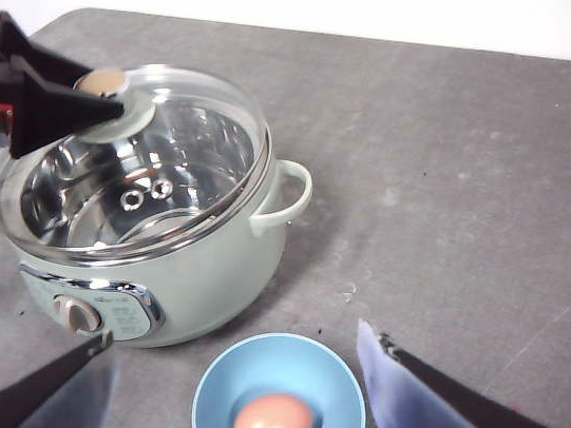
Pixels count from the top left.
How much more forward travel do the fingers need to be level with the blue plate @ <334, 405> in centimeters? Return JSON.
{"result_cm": 18.0}
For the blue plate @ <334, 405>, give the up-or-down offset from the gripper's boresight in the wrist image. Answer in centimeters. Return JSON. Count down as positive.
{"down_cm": 16.8}
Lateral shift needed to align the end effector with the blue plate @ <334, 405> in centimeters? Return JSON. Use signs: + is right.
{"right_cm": 7.1}
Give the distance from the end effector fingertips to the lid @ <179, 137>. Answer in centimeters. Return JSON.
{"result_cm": 36.7}
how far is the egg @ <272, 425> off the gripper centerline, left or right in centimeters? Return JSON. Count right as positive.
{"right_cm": 2.3}
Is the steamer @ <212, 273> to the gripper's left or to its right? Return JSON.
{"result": "left"}
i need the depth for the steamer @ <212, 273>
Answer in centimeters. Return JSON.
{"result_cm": 36.4}
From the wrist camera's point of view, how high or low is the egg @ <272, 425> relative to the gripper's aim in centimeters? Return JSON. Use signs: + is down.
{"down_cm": 16.7}
